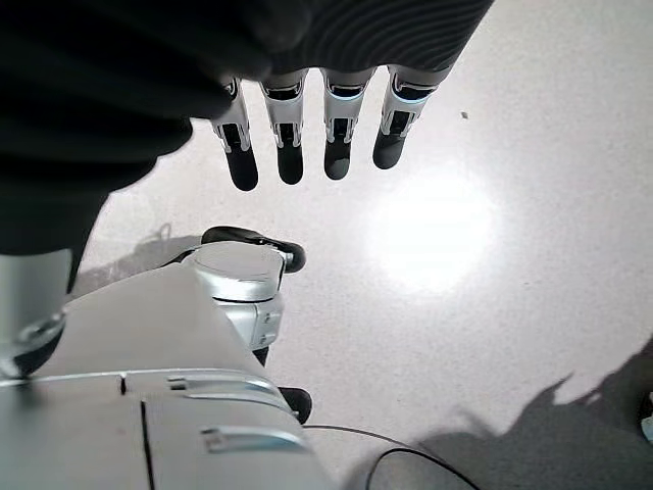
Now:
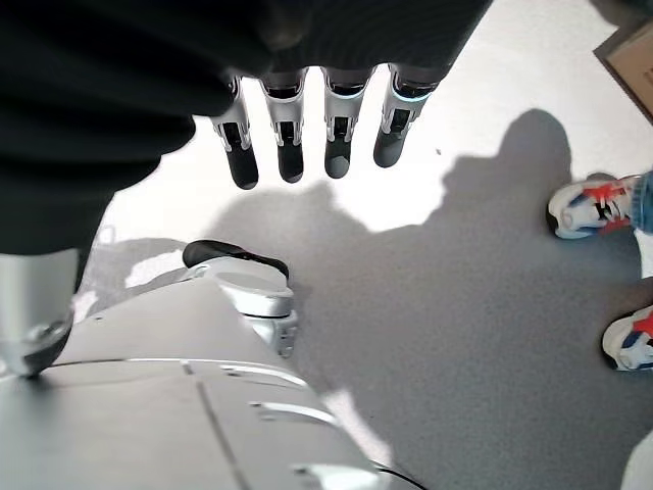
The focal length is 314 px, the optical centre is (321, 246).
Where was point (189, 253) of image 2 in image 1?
[207, 238]
